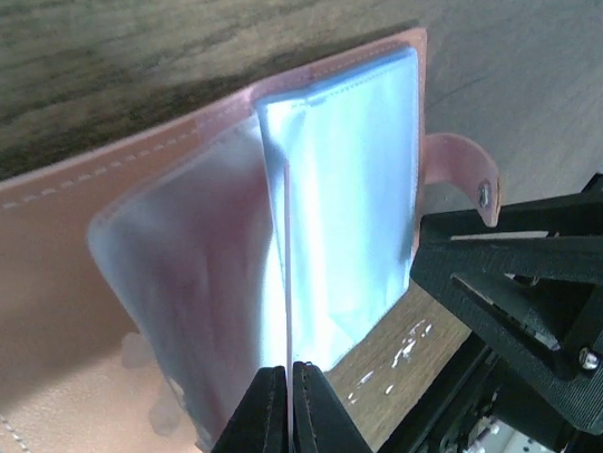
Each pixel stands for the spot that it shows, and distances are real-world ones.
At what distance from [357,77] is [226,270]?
2.53 inches

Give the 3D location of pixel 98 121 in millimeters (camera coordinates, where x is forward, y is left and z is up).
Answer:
(84, 40, 21)

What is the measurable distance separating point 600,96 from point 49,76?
43.6cm

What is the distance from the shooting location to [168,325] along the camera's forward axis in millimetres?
107

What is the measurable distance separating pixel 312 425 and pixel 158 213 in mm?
56

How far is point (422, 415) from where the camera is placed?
30.9cm

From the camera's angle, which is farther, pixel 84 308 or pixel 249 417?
pixel 84 308

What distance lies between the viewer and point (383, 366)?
0.23 m

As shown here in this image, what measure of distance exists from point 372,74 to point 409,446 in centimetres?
26.8

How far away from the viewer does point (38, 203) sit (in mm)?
79

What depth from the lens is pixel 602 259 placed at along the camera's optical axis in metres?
0.13

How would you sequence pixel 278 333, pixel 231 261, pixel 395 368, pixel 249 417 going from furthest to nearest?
pixel 395 368, pixel 278 333, pixel 231 261, pixel 249 417

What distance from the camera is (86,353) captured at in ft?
0.32

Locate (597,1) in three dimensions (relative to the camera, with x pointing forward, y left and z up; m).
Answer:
(0.289, -0.192, 0.146)

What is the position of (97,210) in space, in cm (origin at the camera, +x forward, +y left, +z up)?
(8.7, 4.1, 0.3)

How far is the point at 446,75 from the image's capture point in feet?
0.58

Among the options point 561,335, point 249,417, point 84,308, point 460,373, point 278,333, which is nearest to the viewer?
point 249,417

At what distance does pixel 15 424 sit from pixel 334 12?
0.13 meters

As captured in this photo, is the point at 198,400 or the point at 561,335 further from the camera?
the point at 561,335

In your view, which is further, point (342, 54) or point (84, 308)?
point (342, 54)

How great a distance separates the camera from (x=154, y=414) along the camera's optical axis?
11.6cm

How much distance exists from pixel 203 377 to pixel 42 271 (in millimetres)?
54

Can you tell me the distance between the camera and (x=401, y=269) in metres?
0.18
